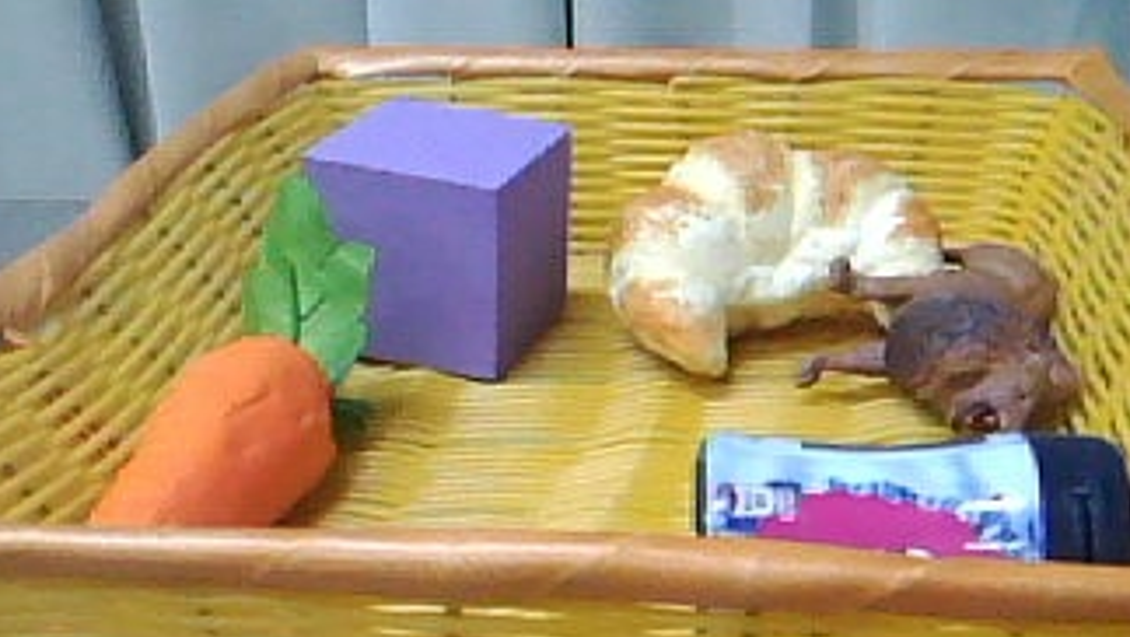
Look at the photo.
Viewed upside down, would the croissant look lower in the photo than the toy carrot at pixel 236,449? Yes.
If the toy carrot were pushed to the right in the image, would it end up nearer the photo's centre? Yes.
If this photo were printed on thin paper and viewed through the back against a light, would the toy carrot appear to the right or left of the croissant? Right.
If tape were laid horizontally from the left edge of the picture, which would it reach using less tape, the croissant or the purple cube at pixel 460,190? The purple cube.
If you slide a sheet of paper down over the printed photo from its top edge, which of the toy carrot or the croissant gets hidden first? The croissant.
